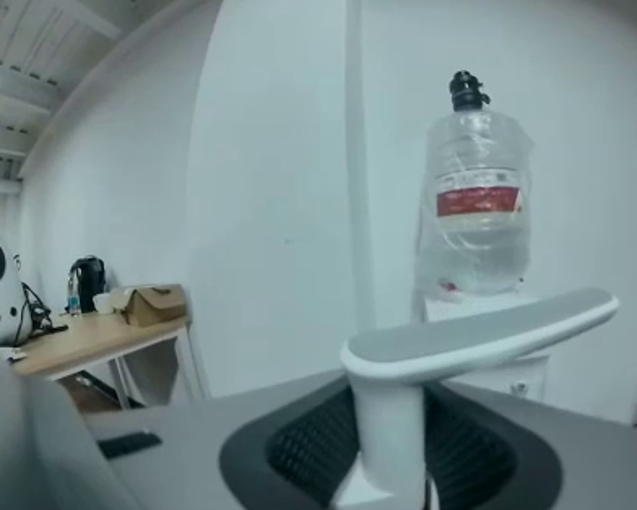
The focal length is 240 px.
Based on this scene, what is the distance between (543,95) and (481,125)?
0.483 m

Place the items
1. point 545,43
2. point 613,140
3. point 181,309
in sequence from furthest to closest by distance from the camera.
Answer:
point 181,309 → point 545,43 → point 613,140

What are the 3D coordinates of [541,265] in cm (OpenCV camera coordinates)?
(69.4, 4.4, 56.0)

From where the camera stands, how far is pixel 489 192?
41.9 cm

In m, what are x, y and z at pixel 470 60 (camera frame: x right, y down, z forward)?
(0.495, -0.712, 0.608)

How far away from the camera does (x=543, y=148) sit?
1.751 ft

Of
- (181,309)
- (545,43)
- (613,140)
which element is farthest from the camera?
(181,309)

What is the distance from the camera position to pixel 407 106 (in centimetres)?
71.1

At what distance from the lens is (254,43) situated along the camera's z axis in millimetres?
672

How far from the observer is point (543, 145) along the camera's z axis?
1.747 feet

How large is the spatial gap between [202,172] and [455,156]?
2.364 feet

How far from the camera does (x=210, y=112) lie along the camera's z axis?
73.3 cm

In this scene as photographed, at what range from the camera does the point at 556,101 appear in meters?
0.491

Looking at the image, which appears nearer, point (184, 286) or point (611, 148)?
point (611, 148)

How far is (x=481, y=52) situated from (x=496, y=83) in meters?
0.149

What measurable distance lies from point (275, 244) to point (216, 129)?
42.0 centimetres

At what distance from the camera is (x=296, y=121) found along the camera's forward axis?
1.997 feet

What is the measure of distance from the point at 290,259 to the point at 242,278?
157 millimetres

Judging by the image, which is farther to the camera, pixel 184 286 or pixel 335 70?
pixel 184 286

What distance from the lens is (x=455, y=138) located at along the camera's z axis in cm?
46.7

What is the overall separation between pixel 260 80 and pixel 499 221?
0.765 meters

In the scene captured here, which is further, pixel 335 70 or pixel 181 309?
pixel 181 309

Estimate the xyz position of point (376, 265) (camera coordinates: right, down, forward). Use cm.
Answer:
(18.4, 3.5, 78.0)
